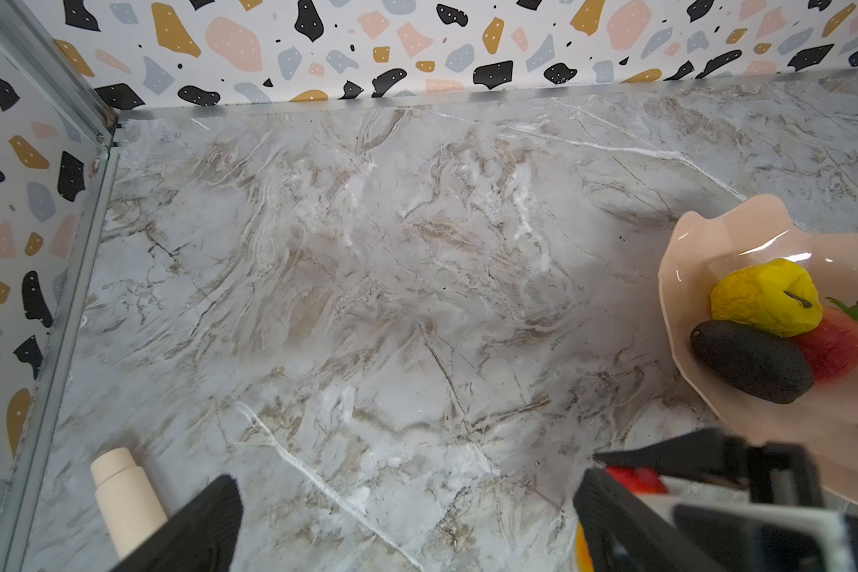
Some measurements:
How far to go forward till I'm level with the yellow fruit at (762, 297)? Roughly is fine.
Approximately 20 centimeters.

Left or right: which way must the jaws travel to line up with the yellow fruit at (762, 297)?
Right.

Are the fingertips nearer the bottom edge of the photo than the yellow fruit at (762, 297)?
Yes.

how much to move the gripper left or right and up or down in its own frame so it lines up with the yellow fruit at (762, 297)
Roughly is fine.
31 centimeters to the right / 5 centimeters down.

